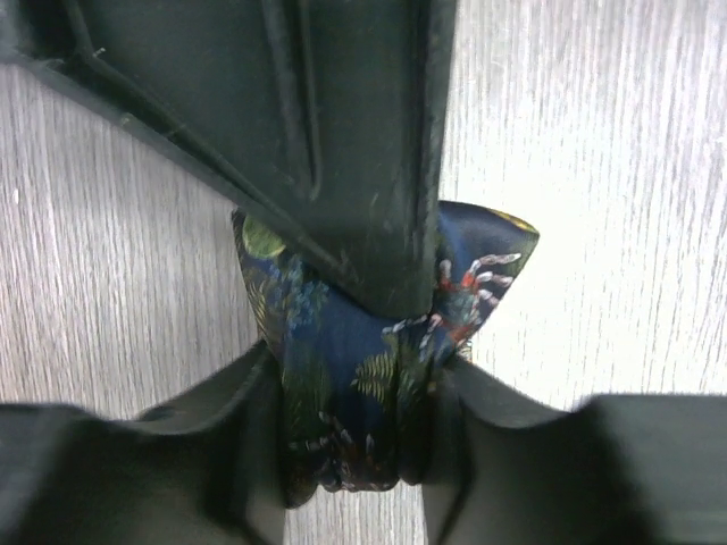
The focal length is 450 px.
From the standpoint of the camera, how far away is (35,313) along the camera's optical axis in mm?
158

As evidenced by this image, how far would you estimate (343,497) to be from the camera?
0.168 metres

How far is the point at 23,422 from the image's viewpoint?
0.033 meters

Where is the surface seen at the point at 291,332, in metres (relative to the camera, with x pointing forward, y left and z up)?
(0.096, 0.016, -0.012)

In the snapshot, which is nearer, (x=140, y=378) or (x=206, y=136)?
(x=206, y=136)

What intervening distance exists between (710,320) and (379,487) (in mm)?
133

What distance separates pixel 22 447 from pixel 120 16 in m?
0.061

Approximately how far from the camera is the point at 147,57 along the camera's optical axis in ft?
0.222

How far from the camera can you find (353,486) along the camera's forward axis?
0.103m

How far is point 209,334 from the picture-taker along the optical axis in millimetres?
159

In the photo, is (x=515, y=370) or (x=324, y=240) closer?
(x=324, y=240)

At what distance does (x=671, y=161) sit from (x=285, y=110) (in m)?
0.136

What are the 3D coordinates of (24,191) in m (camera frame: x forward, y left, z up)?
(0.151, 0.117, 0.029)

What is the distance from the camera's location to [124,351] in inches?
6.31

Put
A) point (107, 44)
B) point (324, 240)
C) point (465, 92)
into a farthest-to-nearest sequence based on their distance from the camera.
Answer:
point (465, 92)
point (324, 240)
point (107, 44)

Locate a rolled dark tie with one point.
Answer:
(347,380)

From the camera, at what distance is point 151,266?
155mm

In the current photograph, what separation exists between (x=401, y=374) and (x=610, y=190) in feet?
0.339
